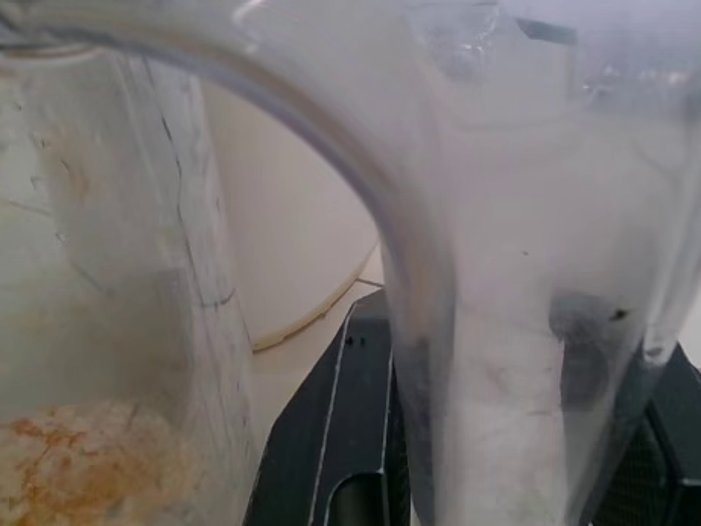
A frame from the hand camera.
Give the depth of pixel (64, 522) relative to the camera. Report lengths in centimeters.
approximately 10 centimeters
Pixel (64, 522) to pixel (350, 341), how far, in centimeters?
approximately 6 centimeters
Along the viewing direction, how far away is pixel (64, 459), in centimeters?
approximately 10 centimeters
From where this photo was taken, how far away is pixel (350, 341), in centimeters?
approximately 7 centimeters
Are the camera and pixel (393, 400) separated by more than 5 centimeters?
yes
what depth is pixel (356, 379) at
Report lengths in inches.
approximately 3 inches
